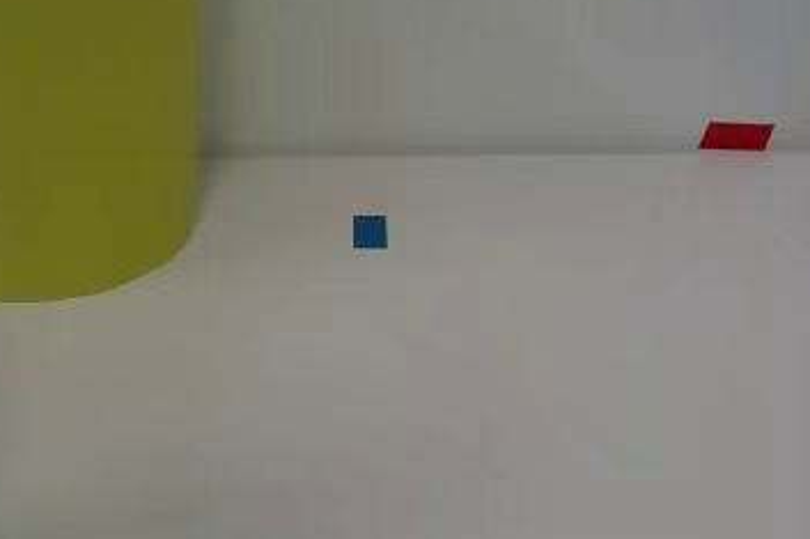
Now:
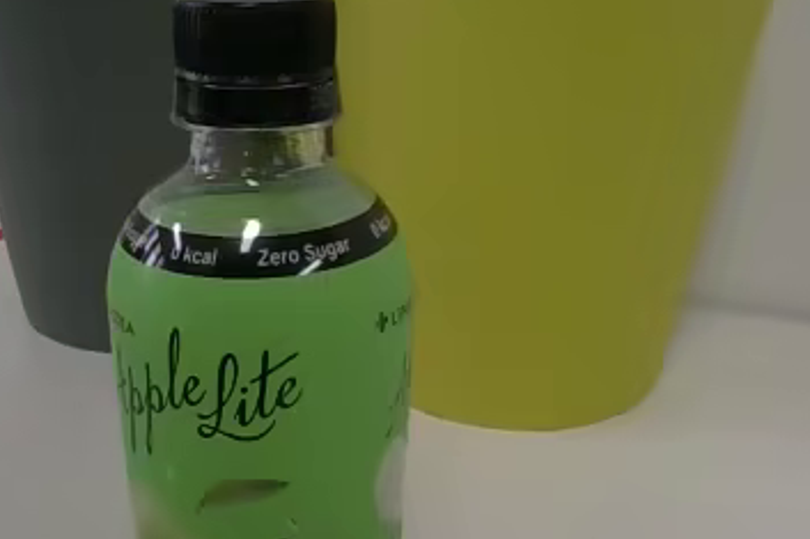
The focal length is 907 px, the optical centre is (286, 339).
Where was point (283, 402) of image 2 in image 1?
out of view
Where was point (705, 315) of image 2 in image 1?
[243, 164]
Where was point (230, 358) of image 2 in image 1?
out of view
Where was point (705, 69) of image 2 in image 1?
out of view
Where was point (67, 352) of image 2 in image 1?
out of view
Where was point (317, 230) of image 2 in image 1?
out of view
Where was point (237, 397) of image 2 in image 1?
out of view
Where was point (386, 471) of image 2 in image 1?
out of view
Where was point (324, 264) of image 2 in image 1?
out of view
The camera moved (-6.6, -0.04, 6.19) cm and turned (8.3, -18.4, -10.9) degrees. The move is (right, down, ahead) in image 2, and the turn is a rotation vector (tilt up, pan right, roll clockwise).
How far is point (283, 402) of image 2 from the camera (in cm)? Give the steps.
Match in image 1: out of view, so can't triangulate
Depth by eye ≈ 16.8 cm
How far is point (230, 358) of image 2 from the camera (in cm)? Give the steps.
Match in image 1: out of view, so can't triangulate
Depth by eye ≈ 16.4 cm
